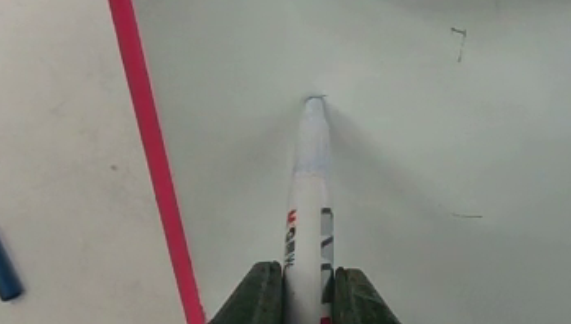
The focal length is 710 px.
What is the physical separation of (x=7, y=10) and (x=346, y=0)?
303 millimetres

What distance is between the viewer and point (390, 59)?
0.555 feet

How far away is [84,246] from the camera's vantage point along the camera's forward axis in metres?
0.375

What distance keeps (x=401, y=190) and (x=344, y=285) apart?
7.1cm

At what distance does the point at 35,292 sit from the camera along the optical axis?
0.378 m

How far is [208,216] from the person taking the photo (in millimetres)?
199

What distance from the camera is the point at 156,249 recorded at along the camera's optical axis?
0.366 metres

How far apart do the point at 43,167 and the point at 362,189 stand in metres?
0.247

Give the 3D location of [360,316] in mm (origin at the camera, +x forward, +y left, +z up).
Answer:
(107, -12, -24)

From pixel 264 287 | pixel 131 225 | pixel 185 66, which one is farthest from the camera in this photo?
pixel 131 225

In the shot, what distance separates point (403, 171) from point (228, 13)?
0.201 feet

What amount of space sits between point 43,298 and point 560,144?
11.41 inches

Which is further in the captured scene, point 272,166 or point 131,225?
point 131,225

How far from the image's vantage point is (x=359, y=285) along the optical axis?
4.90 inches

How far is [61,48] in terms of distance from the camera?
0.397 meters

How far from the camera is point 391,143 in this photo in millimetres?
183

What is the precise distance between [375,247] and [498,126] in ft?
0.165

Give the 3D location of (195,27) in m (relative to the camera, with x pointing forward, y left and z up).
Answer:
(0.169, 0.021, 0.031)

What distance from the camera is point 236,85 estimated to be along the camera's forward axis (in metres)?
0.176

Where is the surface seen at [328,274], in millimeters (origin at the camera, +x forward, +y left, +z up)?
(130, -8, -21)

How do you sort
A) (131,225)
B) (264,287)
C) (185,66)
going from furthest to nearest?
(131,225) > (185,66) > (264,287)
